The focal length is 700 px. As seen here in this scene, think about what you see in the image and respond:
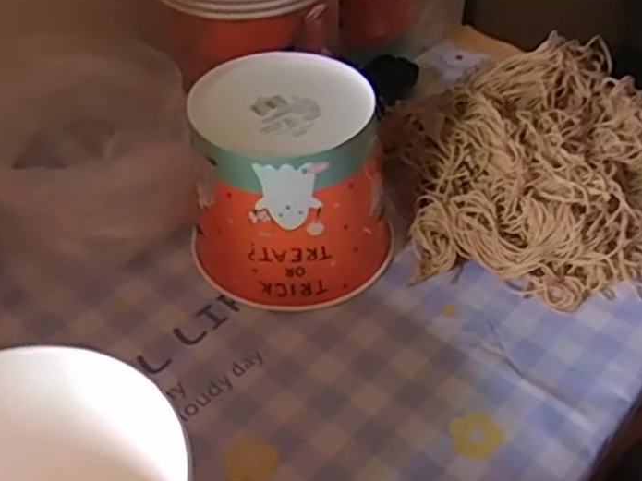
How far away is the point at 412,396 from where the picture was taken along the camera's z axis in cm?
48.0

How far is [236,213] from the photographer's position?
49.7 centimetres

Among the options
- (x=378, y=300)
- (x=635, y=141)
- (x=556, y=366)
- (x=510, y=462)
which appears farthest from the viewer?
(x=635, y=141)

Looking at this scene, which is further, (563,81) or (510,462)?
(563,81)

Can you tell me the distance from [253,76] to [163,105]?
102 millimetres

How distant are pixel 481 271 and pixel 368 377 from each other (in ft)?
0.442

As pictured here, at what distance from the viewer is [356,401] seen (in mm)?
478

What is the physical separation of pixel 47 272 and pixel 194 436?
190 millimetres

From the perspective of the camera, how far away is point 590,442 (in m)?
0.447

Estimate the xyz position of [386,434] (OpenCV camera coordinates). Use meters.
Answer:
(0.044, 0.130, 0.458)

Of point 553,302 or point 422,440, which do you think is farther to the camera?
point 553,302

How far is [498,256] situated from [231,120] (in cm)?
22.8

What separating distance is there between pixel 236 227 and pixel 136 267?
11.9 cm

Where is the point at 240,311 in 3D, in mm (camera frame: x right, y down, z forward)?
(-62, 55, 544)

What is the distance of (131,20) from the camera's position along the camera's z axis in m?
0.927

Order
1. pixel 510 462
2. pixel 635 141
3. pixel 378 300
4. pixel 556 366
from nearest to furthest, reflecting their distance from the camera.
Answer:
pixel 510 462 → pixel 556 366 → pixel 378 300 → pixel 635 141

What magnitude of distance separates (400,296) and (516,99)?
0.229 m

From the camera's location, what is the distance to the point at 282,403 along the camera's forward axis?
480 millimetres

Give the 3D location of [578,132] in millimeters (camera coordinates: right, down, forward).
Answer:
(232, -97, 619)

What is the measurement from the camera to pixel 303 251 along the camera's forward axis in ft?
1.667

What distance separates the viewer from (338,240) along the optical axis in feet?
1.677

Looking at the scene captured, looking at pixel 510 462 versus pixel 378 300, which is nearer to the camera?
pixel 510 462

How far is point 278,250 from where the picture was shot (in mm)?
508
